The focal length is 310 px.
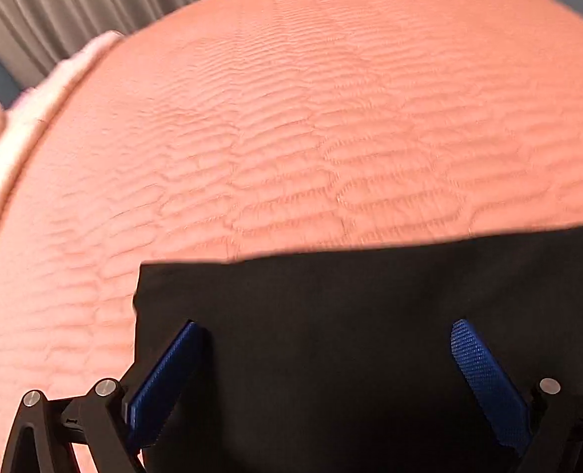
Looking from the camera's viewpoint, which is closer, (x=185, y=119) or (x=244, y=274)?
(x=244, y=274)

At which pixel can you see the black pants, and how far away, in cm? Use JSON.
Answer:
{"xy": [374, 299], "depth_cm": 13.3}

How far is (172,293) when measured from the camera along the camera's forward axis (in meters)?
0.169

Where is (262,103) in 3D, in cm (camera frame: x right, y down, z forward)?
(-2.6, -11.1, 24.4)

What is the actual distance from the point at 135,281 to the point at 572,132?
31.5cm

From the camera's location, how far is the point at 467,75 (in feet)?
0.630

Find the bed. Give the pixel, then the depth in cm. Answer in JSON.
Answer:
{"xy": [324, 100], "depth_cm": 22.0}

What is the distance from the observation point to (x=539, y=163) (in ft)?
0.447

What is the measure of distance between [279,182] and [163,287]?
3.74 inches

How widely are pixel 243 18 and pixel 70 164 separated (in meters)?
0.375

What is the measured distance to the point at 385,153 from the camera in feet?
0.572

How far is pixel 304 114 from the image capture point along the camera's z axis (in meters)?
0.216

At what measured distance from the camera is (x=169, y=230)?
19.8 centimetres

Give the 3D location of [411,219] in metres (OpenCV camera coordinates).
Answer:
(0.061, -0.009, 0.148)

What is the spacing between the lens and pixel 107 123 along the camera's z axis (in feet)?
1.245

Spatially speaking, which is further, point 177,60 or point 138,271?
point 177,60

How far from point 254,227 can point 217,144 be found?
0.303 ft

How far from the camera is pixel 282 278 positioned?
154mm

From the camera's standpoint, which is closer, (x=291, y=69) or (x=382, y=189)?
(x=382, y=189)
